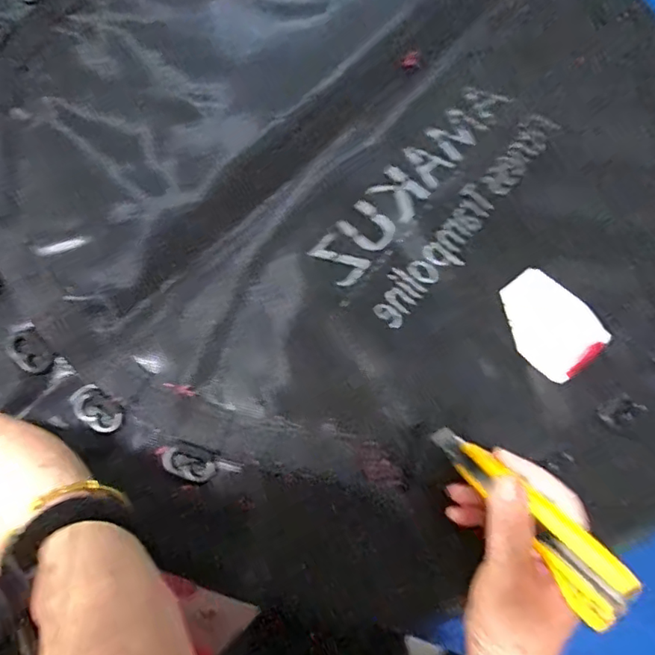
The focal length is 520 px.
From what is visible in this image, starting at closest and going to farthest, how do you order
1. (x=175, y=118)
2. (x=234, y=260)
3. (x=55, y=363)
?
(x=55, y=363) → (x=234, y=260) → (x=175, y=118)

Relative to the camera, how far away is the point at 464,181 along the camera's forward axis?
0.563 meters

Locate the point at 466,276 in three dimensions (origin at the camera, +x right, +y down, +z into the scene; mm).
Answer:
(126, -50, 528)

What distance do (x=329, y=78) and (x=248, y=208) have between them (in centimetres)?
21.3

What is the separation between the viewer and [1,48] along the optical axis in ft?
1.720

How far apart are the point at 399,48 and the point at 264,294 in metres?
0.375

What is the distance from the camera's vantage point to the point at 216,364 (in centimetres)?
43.4

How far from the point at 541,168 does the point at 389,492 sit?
37.7cm

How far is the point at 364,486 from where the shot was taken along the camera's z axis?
1.407ft

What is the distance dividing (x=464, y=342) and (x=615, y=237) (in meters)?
0.204

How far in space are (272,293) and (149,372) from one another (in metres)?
0.129

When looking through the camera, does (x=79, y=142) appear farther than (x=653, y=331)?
No

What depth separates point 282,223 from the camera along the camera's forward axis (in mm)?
495

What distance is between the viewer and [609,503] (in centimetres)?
45.8

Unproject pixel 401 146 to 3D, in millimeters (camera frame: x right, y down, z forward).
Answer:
(71, -192, 566)

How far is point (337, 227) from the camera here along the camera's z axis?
503 millimetres

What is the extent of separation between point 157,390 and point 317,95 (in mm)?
380

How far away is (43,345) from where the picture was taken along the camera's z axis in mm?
403

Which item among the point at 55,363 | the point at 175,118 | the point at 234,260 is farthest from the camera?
the point at 175,118

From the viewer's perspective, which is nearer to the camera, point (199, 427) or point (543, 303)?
point (199, 427)

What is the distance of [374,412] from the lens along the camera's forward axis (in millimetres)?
442

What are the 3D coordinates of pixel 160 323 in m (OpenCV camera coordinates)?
(-0.149, -0.005, 0.438)
